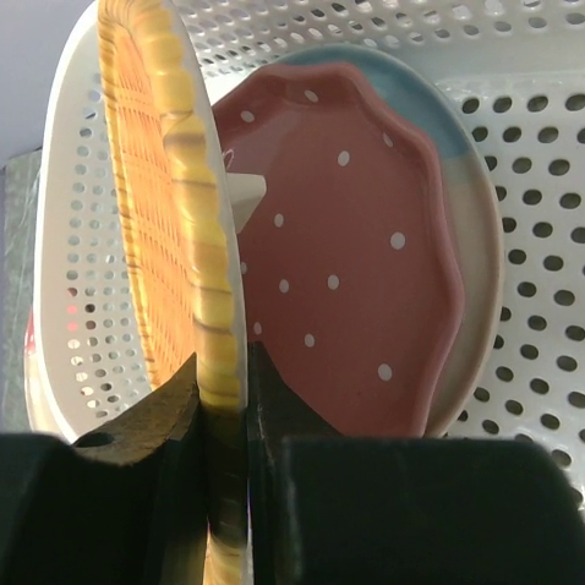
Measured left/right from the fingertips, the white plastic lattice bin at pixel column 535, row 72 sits 10.5 cm right.
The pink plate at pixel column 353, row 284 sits 7.1 cm from the gripper's fingertips.
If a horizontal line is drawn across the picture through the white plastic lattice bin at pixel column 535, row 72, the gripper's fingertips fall below it.
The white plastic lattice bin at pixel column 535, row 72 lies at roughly 16.6 cm from the camera.
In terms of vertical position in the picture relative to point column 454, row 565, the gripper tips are further up.
